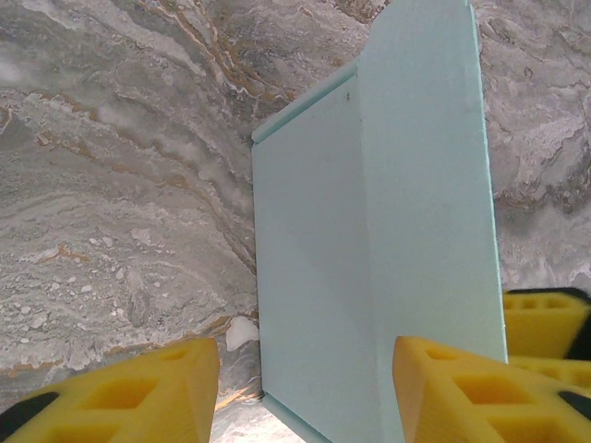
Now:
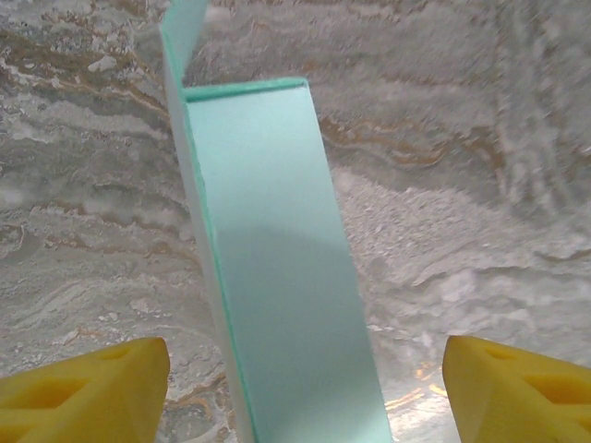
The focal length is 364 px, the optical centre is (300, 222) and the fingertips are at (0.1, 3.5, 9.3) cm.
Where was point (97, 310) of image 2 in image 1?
[89, 231]
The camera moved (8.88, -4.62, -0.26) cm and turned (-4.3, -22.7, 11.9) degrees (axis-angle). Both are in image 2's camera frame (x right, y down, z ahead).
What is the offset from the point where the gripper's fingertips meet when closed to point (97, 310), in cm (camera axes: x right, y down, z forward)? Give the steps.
Match in image 1: (89, 231)
Lens distortion: small
Without the rotation = (89, 231) rotated by (4.3, 22.7, -11.9) degrees = (255, 228)
Parallax in x = 255 - 97 = 158 px
Pixels from centre = 255 - 300 = -45 px
Depth = (focal length * move right - pixels from centre * move ahead) / parallax = (364 * 8.88 - (-45) * (-0.26)) / 158 = (3232.32 - 11.7) / 158 = 3220.62 / 158 = 20.4 cm
Right of the camera = (x - centre x) * depth / focal length = (97 - 300) * 20.4 / 364 = -11.4 cm
Down from the camera = (y - centre y) * depth / focal length = (310 - 222) * 20.4 / 364 = 4.9 cm
Offset = (right, down, depth) - fingertips = (-11.4, 4.9, 20.4) - (0.1, 3.5, 9.3) = (-11.5, 1.4, 11.1) cm
Between the fingers? no
